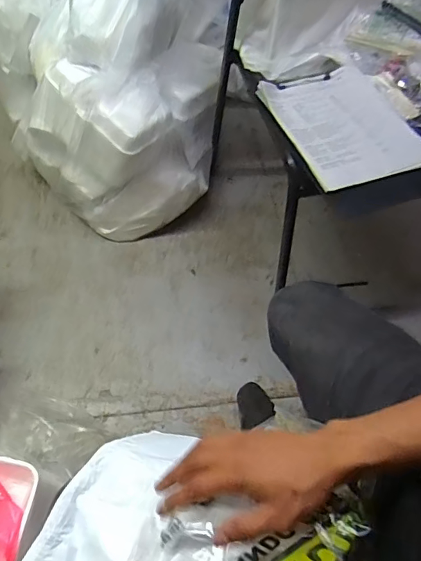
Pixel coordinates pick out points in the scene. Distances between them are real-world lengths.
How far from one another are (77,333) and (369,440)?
32.17 inches

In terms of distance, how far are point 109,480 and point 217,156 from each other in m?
1.115

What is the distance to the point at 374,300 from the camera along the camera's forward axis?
124.0 centimetres

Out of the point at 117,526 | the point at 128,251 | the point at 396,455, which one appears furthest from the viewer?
the point at 128,251

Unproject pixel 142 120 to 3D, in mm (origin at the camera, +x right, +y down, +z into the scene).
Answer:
(-156, -356, 992)

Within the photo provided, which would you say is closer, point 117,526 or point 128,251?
point 117,526

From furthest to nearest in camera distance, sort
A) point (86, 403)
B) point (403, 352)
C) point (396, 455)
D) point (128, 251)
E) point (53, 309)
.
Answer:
1. point (128, 251)
2. point (53, 309)
3. point (86, 403)
4. point (403, 352)
5. point (396, 455)

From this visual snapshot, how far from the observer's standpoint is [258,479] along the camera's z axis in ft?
1.244

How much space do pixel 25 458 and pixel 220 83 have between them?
0.976m

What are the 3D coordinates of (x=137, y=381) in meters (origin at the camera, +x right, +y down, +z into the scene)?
(-0.174, 0.234, 1.019)

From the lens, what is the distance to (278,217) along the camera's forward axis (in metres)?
1.334

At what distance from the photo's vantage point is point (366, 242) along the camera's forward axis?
112.1cm

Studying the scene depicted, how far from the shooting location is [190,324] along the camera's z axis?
1091mm

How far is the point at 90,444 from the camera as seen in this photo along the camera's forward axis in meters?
0.930

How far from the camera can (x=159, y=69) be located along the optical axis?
1.052m

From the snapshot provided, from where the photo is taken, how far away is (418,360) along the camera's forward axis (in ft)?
1.841

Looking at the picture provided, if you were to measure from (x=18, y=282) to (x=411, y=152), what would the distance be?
0.957m

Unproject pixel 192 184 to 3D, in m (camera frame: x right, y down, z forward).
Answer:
(-0.054, -0.250, 1.174)

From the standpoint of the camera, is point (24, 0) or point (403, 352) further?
point (24, 0)

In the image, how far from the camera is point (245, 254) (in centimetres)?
127.0

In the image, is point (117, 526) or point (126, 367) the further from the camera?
point (126, 367)

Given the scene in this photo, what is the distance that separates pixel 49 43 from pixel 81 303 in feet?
2.271

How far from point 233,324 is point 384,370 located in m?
0.564
